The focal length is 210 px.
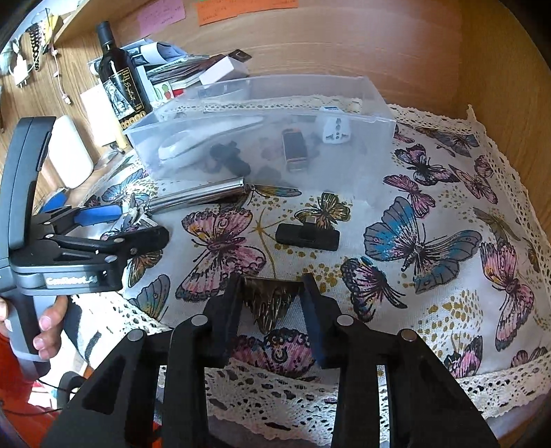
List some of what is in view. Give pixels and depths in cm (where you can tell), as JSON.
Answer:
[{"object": "silver metal tube", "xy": [199, 195], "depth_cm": 17.9}, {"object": "white plug adapter", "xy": [336, 128], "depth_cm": 12.8}, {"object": "small black adapter", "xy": [307, 236], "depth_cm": 14.5}, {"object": "dark wine bottle", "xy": [122, 77], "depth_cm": 23.4}, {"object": "clear plastic box", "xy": [380, 102]}]

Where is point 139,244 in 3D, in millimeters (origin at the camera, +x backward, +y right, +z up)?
(-126, -94, -14)

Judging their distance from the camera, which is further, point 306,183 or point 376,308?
point 306,183

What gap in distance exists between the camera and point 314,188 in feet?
0.582

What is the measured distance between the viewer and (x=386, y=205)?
0.523ft

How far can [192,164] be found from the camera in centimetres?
19.2

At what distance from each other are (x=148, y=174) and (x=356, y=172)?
24.6 cm

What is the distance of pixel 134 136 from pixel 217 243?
151 mm

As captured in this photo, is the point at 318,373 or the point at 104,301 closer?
the point at 318,373

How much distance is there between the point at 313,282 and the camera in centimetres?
10.7

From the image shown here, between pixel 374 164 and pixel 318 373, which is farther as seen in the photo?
pixel 374 164

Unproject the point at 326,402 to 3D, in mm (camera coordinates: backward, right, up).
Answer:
(-72, 24, -82)

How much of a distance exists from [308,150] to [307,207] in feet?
0.147

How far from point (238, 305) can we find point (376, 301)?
0.258 ft

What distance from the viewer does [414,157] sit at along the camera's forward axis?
202 mm

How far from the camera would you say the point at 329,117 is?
0.123m

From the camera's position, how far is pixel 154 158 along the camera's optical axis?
19.8 centimetres

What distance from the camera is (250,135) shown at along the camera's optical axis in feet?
0.495
